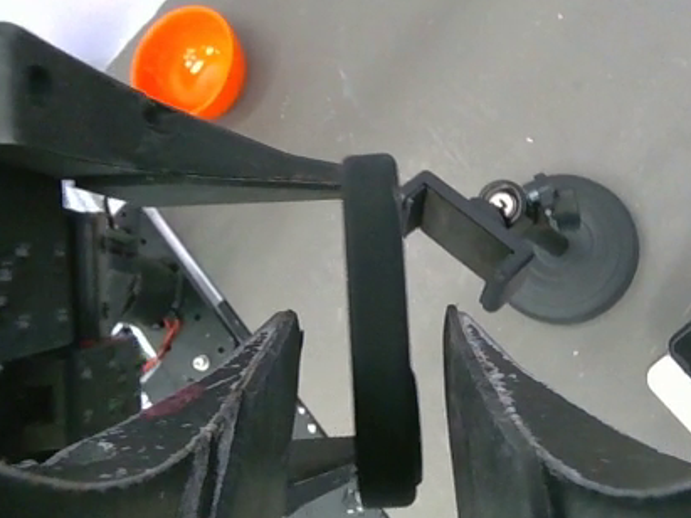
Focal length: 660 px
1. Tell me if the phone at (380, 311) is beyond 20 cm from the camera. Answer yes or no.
No.
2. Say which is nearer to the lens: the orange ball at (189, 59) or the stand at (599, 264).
The stand.
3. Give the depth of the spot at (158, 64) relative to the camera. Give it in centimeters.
63.1 cm.
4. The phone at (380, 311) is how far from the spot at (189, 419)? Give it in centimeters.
5.0 cm.
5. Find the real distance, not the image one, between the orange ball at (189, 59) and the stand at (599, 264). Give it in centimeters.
42.1 cm.
